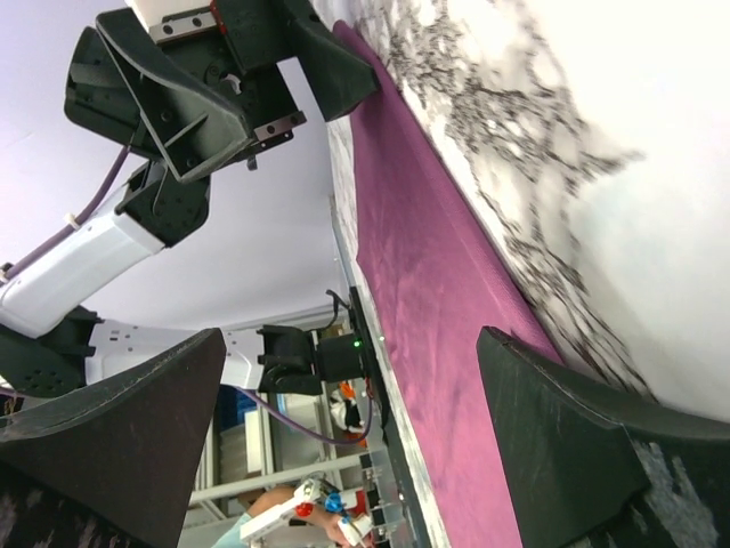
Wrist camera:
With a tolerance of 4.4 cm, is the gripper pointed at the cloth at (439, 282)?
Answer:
nope
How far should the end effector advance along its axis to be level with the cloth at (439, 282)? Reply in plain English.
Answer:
Only counting the approach direction, the cloth at (439, 282) is forward of the fingertip plane by 6 cm.
